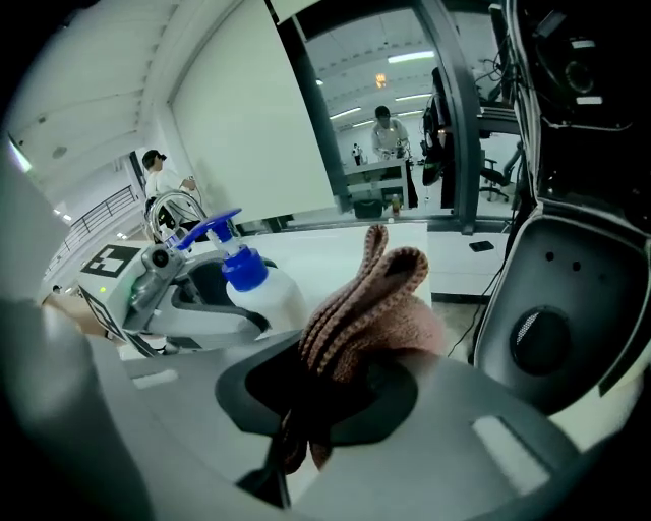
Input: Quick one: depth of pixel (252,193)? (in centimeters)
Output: Roughly 122.7 cm
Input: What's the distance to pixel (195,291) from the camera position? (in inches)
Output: Roughly 5.0 in
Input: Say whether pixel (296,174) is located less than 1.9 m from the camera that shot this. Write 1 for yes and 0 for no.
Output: 1
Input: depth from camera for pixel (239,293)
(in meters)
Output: Roughly 0.106 m
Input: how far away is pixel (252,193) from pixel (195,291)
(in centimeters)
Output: Roughly 133.8 cm
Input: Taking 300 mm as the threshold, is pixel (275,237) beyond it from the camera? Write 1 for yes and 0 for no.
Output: 1
